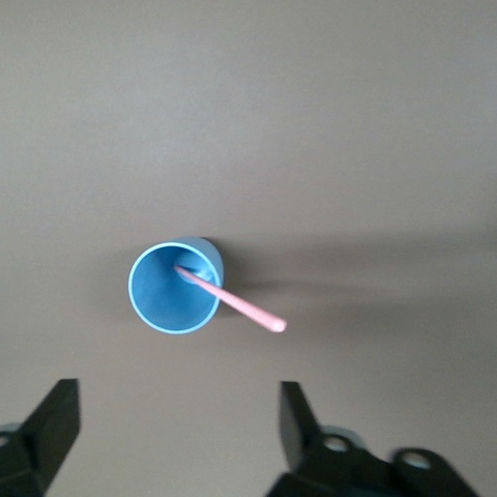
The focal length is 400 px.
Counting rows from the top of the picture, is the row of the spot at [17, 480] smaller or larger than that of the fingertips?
Larger.
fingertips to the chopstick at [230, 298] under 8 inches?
Yes.
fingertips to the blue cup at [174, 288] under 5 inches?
No.
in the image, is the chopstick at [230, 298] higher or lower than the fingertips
Higher.
